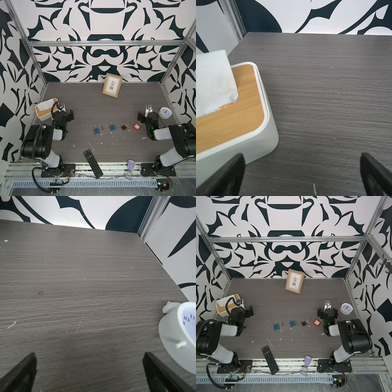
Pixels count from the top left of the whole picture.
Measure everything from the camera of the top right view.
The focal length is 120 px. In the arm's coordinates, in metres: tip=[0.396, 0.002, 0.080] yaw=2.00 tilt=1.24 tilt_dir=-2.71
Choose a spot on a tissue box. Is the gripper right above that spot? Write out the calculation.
Tissue box: pixel (200, 120)
Spot straight below the gripper: (301, 180)
Error right in the image: about -0.111 m
Error up in the image: about 0.044 m
Image right, in the arm's axes = (cos(yaw), sin(yaw)) = (cos(2.00), sin(2.00)) = (-0.416, 0.909)
Image up, in the arm's axes = (-sin(yaw), cos(yaw)) = (-0.909, -0.416)
Move = error right * image right + error up * image up = -0.111 * (-0.416, 0.909) + 0.044 * (-0.909, -0.416) = (0.006, -0.119) m
New position = tip + move = (0.396, 0.002) + (0.006, -0.119) = (0.402, -0.117) m
Length of the move = sqrt(0.006^2 + (-0.119)^2) = 0.119 m
Lined up (within 0.02 m)? 0.119 >= 0.02, so no
